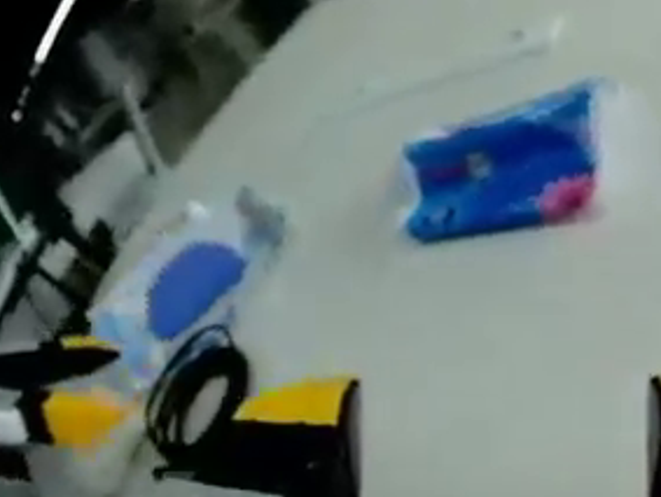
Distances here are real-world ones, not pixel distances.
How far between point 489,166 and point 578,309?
12.1 cm

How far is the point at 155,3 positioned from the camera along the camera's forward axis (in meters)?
4.309

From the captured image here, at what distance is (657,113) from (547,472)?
21.3cm

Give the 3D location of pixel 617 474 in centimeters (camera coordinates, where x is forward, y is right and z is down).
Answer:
(15.3, 9.9, 9.3)

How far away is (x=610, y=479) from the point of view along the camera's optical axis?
0.154 m

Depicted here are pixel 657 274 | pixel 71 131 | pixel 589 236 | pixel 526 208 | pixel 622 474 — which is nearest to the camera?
pixel 622 474

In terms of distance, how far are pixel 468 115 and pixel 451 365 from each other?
215mm

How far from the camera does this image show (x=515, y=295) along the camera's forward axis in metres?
0.240

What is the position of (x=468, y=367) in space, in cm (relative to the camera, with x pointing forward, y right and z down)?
(23.4, 6.4, 6.0)

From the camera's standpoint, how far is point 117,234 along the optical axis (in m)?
2.013

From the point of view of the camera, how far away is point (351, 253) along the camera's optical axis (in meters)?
0.361

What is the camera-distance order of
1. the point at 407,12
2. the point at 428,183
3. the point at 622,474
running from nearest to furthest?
the point at 622,474 < the point at 428,183 < the point at 407,12

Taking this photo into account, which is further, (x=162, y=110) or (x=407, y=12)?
(x=162, y=110)

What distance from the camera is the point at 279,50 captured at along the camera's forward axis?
1039 mm

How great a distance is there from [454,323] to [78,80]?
5.232 metres

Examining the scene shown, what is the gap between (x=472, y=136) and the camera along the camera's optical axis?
0.973ft

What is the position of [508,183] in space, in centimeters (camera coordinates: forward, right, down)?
(27.8, 10.5, -3.8)

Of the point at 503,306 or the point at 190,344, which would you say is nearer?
the point at 503,306

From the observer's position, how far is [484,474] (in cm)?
19.4

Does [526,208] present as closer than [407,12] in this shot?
Yes

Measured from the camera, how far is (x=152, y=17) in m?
4.401

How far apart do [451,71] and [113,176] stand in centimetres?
203.6

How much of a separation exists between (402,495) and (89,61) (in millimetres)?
5279
